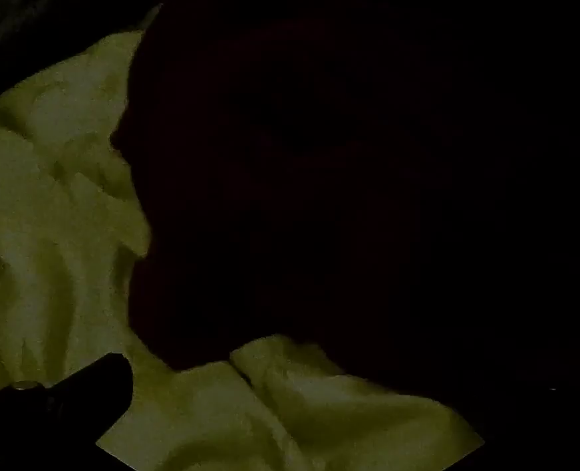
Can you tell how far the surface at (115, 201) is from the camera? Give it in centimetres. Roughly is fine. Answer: 26
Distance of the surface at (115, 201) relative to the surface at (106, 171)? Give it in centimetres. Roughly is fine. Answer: 2
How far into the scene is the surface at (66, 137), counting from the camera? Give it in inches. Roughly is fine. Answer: 11
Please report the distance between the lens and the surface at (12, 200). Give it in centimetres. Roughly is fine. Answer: 26
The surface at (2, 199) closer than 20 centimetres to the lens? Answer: no
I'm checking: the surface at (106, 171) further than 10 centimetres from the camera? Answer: yes
